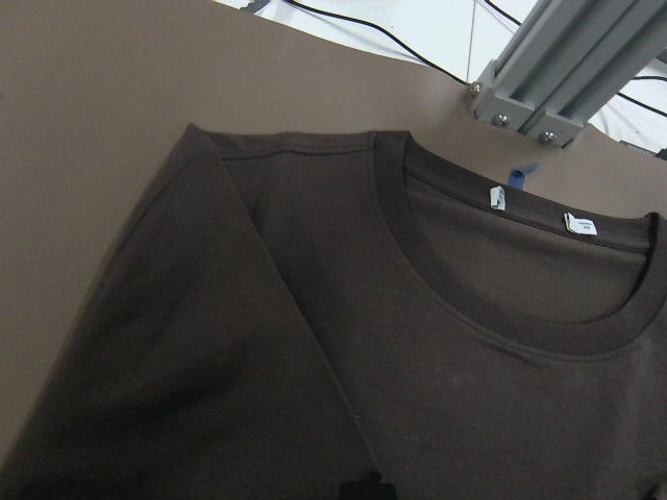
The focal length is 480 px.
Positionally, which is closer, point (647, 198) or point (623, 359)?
point (623, 359)

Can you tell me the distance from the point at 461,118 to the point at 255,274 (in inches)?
6.61

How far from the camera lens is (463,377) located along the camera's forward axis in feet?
0.76

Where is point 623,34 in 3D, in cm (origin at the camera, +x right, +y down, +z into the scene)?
(14.5, -10.9, 24.1)

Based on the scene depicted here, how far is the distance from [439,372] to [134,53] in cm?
23.7

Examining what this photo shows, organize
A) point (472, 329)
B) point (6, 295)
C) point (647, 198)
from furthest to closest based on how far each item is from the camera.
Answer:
point (647, 198) → point (472, 329) → point (6, 295)

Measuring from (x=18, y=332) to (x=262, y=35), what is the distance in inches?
8.40

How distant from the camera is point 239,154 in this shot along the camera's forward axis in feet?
0.84

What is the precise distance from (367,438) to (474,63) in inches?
16.66

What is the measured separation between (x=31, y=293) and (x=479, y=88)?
0.27 meters

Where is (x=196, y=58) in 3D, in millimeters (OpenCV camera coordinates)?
(-79, -112, 279)

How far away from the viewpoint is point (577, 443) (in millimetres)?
231

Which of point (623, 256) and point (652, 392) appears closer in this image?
point (652, 392)

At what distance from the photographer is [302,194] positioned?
0.840ft

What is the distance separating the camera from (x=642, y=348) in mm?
263

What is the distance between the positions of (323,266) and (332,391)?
0.200 ft

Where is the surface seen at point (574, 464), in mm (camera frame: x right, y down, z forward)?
(112, 99, 226)

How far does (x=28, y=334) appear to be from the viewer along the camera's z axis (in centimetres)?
19.6

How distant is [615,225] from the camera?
0.30m

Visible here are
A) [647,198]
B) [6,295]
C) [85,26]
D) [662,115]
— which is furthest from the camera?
[662,115]

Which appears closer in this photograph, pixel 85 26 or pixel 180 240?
pixel 180 240

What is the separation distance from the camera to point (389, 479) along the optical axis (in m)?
0.20

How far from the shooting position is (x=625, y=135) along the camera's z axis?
489 mm
